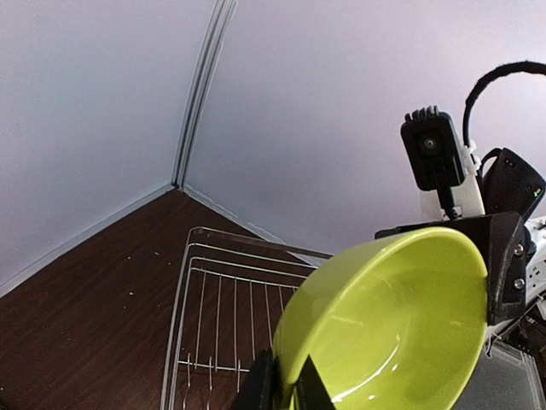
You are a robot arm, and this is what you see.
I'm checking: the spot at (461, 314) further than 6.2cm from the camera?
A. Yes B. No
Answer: A
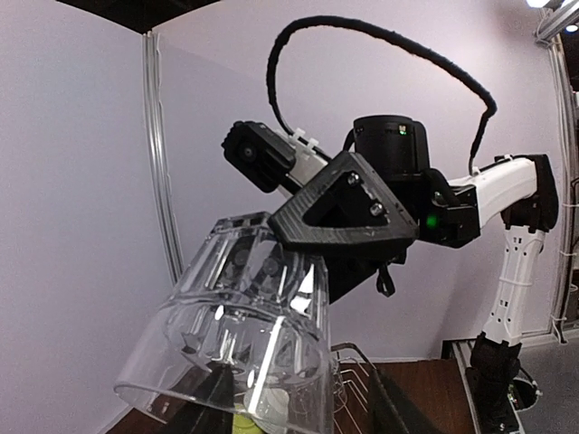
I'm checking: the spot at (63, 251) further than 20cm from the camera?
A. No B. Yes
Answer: B
